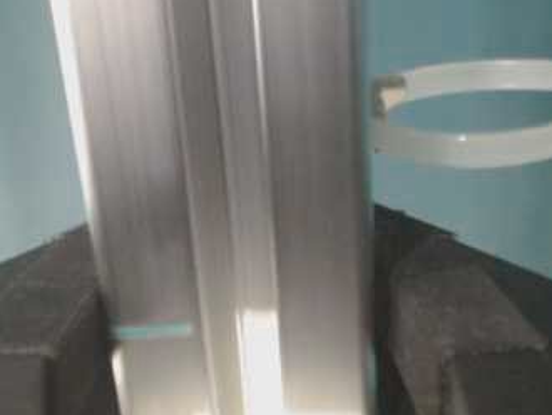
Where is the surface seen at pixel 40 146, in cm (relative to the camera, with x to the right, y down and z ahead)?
(-9.7, -2.5, 44.4)

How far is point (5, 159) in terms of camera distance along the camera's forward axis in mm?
447

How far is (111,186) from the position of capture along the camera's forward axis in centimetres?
11.0

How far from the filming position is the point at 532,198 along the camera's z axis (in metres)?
0.46

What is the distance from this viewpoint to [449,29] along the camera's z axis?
0.43 metres

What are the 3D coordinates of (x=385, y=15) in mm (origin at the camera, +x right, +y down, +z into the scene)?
(43, -75, 423)

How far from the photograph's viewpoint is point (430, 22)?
0.42m

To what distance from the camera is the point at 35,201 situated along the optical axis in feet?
1.50

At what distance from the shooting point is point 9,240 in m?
0.47

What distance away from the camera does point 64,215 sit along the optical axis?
46.0 cm

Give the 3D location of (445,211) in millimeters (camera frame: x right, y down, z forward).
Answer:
(72, 2, 465)

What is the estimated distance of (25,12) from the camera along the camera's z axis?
0.42 m
